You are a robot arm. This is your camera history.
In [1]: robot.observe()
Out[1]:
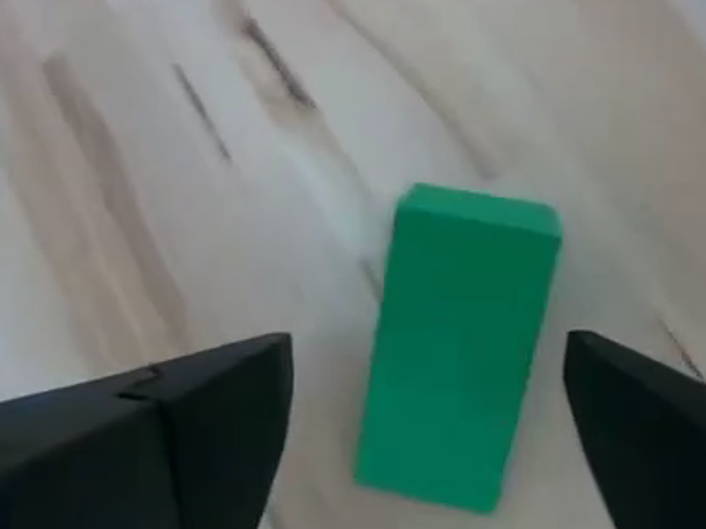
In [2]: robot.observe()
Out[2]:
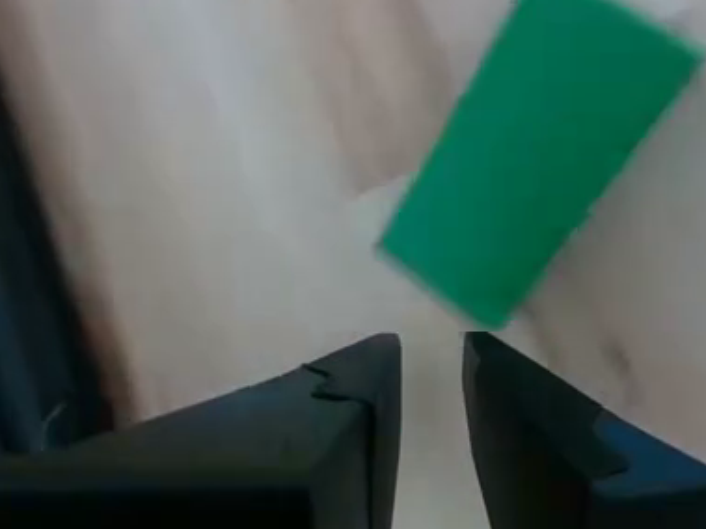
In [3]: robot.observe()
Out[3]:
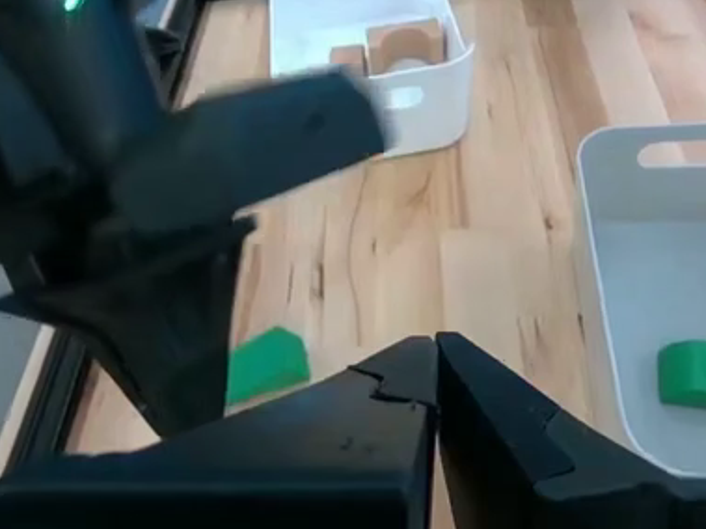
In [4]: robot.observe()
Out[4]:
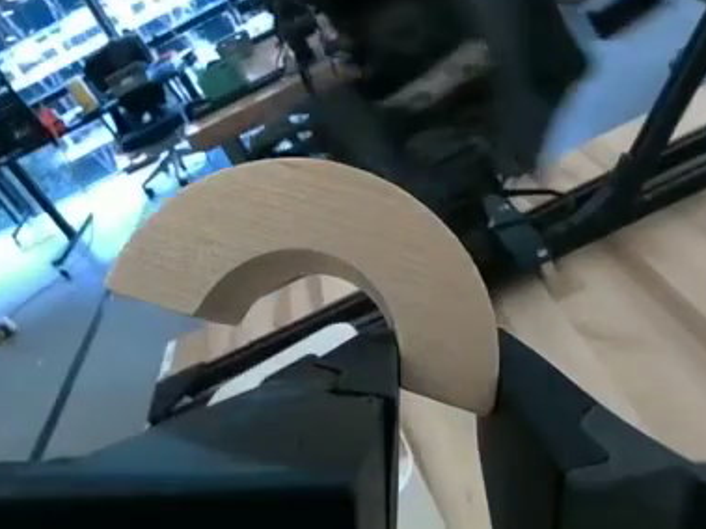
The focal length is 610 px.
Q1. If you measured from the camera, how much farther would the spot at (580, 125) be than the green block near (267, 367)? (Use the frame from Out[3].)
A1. Depth difference is 3.6 inches.

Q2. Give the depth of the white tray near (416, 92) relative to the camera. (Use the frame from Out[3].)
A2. It's 16.0 inches away.

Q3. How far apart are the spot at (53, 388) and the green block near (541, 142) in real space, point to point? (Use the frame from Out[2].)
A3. I get 4.4 inches.

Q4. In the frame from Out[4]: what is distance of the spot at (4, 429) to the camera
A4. It's about 105.5 inches away.

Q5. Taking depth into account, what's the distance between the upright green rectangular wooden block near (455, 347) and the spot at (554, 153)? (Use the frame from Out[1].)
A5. Looks like 1.9 inches.

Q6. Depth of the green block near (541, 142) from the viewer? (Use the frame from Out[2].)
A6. It's roughly 4.0 inches from the lens.

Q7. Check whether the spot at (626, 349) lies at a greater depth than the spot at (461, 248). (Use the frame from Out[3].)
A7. no

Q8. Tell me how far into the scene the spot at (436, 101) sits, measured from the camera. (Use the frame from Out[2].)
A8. That's 4.8 inches.

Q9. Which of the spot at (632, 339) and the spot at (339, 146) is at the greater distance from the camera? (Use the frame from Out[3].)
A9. The spot at (632, 339), by depth.

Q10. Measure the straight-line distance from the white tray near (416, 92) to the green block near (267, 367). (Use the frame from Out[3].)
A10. I get 8.1 inches.

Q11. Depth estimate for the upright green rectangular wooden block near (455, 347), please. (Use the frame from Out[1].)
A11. Around 4.4 inches.

